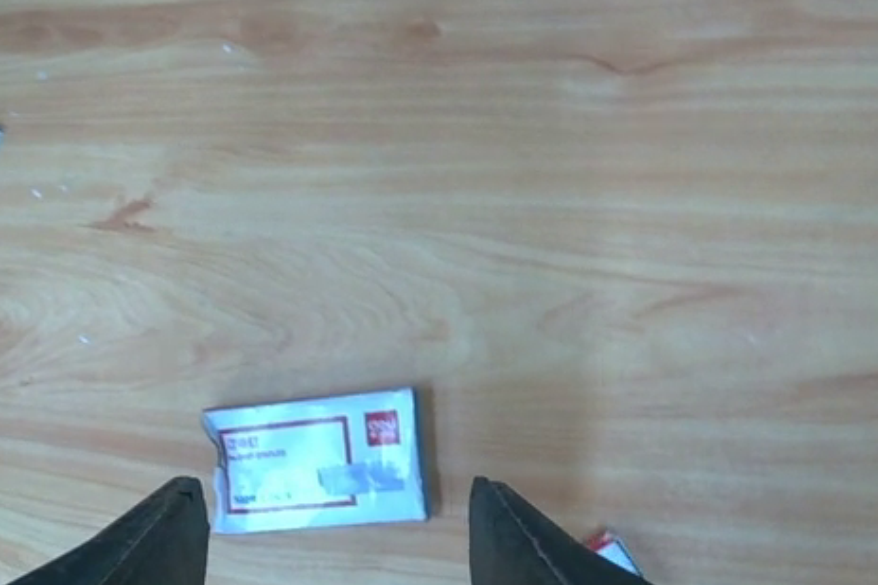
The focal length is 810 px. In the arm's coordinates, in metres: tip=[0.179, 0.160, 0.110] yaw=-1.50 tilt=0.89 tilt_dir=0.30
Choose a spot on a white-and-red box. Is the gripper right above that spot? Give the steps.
White-and-red box: pixel (318, 459)
Spot straight below the gripper: (404, 463)
Offset right in the image: about -0.026 m
Offset up in the image: about 0.001 m
Image right, in the arm's axes = (cos(yaw), sin(yaw)) = (cos(-1.50), sin(-1.50)) = (0.071, -0.997)
Image up, in the arm's axes = (-sin(yaw), cos(yaw)) = (0.997, 0.071)
Move = offset right * image right + offset up * image up = -0.026 * (0.071, -0.997) + 0.001 * (0.997, 0.071) = (-0.001, 0.026) m
Target = tip + move = (0.179, 0.160) + (-0.001, 0.026) = (0.178, 0.186) m
Length of the move = sqrt((-0.001)^2 + 0.026^2) = 0.026 m
Lined up (within 0.02 m)? 0.026 >= 0.02, so no
